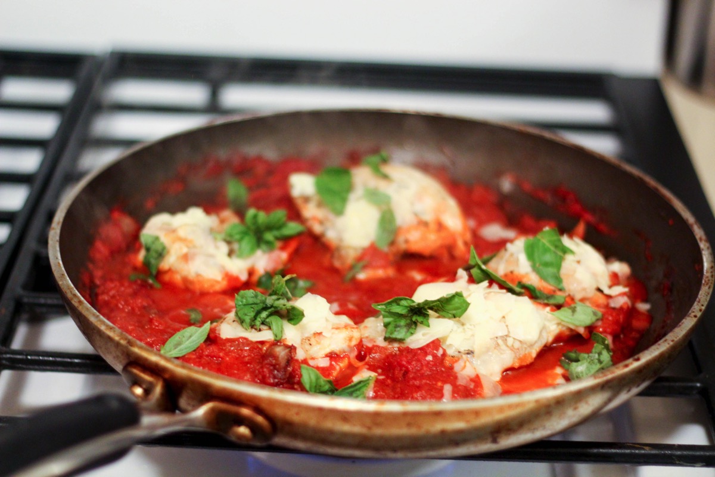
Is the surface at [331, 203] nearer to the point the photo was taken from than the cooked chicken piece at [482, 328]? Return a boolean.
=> False
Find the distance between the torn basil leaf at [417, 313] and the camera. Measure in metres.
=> 0.431 m.
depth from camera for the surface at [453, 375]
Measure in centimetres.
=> 41.8 cm.
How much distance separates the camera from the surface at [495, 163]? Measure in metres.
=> That's 0.560 m.
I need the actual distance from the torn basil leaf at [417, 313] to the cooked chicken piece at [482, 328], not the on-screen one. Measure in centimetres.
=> Looks like 3.0 cm.
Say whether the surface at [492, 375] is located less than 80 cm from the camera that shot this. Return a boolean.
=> True
